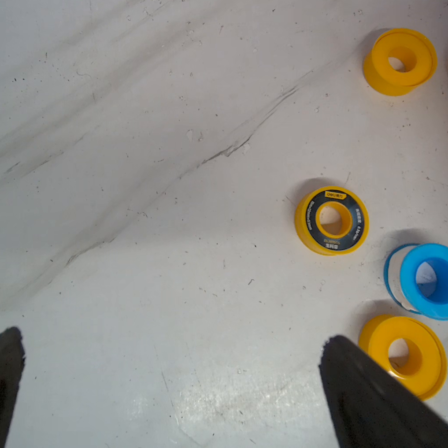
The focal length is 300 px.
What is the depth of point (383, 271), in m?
0.25
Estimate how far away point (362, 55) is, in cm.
29.4
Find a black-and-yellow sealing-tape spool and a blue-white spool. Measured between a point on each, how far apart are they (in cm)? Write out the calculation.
Black-and-yellow sealing-tape spool: at (328, 244), depth ≈ 24.4 cm
Blue-white spool: at (428, 275), depth ≈ 25.0 cm
Gap across the image ≈ 9.1 cm
Depth gap = 25.0 - 24.4 = 0.6 cm
Total distance = √(gap across the image² + depth gap²) = √(9.1² + 0.6²) = 9.1 cm
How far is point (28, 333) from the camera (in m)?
0.27
